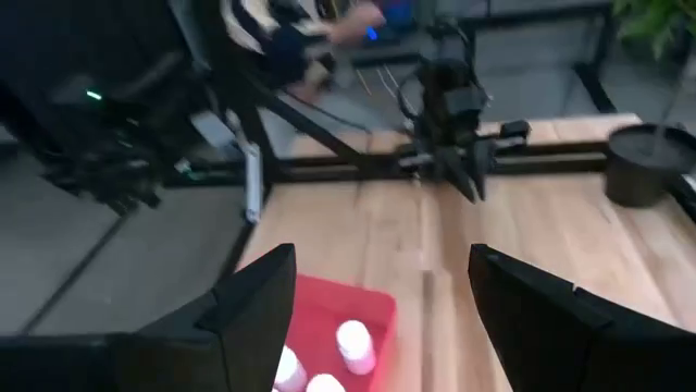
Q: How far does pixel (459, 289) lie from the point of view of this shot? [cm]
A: Approximately 51.7 centimetres.
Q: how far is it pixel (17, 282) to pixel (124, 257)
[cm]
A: Close to 63.0 centimetres.
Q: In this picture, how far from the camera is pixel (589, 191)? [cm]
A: Roughly 61.1 centimetres from the viewpoint.
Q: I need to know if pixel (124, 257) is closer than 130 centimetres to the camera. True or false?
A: False
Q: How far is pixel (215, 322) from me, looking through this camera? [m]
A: Estimated at 0.061 metres.
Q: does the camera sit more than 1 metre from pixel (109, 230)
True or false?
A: True
